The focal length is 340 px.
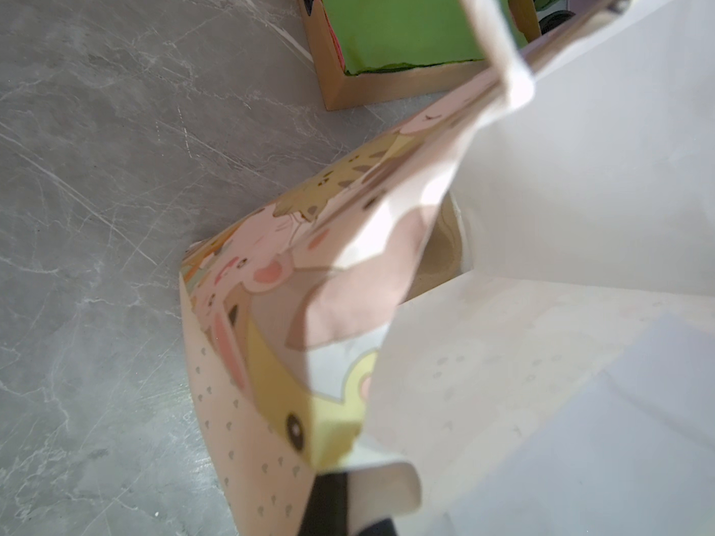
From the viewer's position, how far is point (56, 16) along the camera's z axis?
24.6cm

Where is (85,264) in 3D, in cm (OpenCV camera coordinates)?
(-20.7, -0.3, 25.3)

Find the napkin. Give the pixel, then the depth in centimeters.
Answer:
(399, 8), 28.3 centimeters

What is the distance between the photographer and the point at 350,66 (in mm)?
259

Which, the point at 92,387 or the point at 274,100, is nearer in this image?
the point at 92,387

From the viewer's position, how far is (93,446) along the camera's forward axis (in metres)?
0.256

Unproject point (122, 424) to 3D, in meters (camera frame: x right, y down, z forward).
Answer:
(-0.181, 0.112, 0.262)

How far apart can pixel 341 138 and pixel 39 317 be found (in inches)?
10.72

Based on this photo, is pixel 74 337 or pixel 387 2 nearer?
pixel 74 337

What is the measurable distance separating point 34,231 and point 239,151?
158 mm

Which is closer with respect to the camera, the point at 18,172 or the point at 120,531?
the point at 18,172

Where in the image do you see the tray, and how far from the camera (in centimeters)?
[399, 84], 29.9 centimeters

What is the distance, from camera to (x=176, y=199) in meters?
0.273

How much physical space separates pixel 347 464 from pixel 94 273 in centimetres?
26.8

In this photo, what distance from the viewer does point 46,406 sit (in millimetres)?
247

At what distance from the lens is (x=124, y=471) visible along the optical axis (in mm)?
263

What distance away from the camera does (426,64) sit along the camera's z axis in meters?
0.285

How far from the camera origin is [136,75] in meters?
0.264

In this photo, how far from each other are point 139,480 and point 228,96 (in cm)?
29.8
